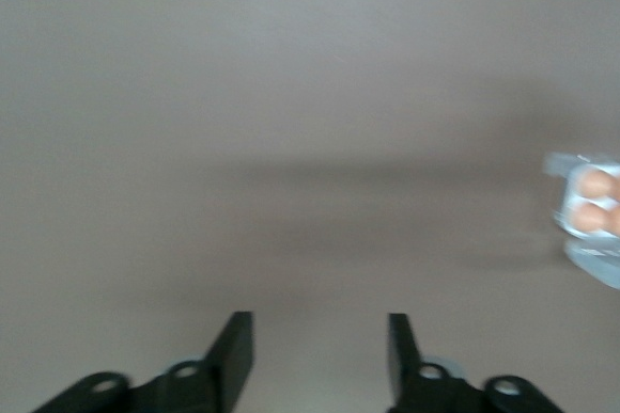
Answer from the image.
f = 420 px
Edge to edge, the egg at <594, 184> spans 5 centimetres.
Relative to the camera, the egg at <594, 184> sits at a depth of 53 centimetres.
